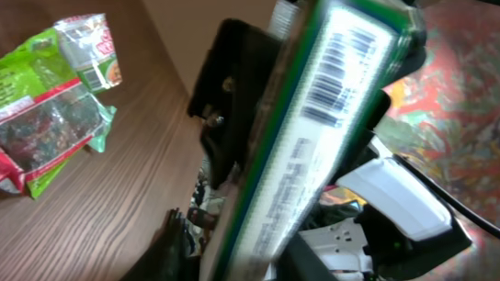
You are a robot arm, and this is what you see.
Left/right offset of the packet at [44, 116] with respect to the end effector? (Unit: centimeters) Return JSON. Count right as positive. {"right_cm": -22.4}
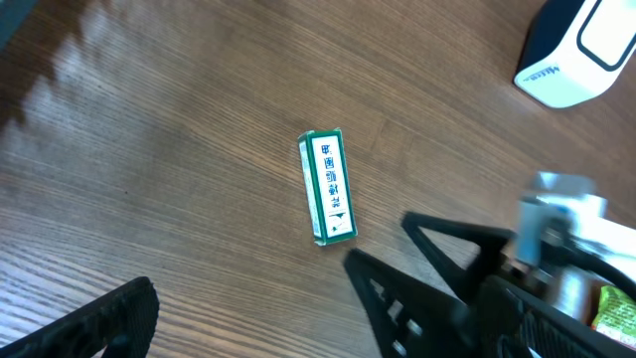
Left/right offset of the white printed label at [328, 157] with respect to the end effector? (Unit: centimeters) Return JSON. Count right as positive. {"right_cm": 0.8}
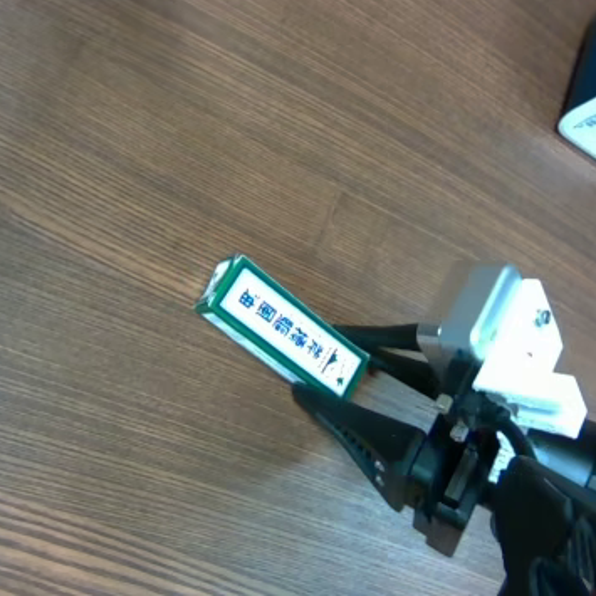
Left/right offset of the white printed label at [254, 303] with respect to the end effector? (Unit: centimeters) Return JSON. Use signs: + is right. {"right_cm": 1.3}
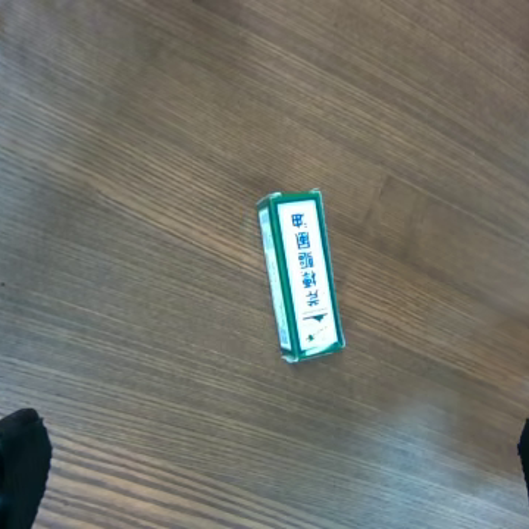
Left/right offset of the white printed label at [301, 229] with respect to the end effector? (Unit: centimeters) Return JSON. Count right as positive. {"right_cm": 0.8}
